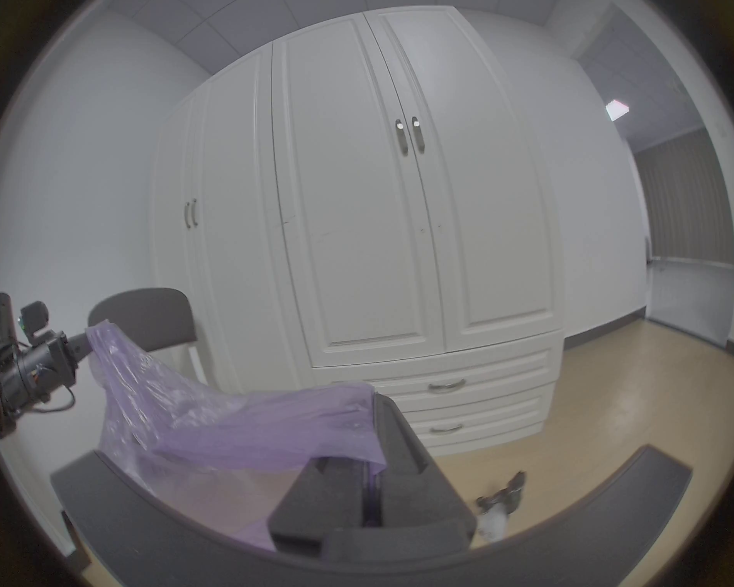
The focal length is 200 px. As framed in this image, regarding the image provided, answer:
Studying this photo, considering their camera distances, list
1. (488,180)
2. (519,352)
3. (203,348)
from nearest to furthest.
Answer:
1. (488,180)
2. (519,352)
3. (203,348)

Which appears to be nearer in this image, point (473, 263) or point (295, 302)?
point (473, 263)

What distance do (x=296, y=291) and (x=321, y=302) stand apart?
0.083 meters

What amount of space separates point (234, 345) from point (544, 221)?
107.2 centimetres

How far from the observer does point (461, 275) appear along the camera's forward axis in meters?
0.490

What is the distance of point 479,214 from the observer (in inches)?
18.07

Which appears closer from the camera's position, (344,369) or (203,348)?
(344,369)

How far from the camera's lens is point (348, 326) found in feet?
1.815

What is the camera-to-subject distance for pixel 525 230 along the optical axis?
1.457ft

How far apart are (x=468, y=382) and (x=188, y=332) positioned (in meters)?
0.910

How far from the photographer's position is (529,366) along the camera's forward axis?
0.486m

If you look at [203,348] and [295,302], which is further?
[203,348]

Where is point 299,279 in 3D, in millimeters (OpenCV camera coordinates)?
(-193, -40, 551)

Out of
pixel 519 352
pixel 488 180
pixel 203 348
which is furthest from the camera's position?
pixel 203 348

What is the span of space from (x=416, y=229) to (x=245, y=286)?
54.1 centimetres

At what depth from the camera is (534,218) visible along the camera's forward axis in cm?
43.4

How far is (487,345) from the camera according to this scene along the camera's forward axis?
505mm

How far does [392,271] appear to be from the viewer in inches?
20.23

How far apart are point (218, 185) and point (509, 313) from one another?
101.4 cm

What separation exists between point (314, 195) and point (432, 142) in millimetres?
353

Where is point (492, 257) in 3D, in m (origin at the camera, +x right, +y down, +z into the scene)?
(0.331, -0.094, 0.471)

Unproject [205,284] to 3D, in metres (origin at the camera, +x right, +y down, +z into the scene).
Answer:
(-0.590, -0.033, 0.607)

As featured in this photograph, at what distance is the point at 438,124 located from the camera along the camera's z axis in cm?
43.1
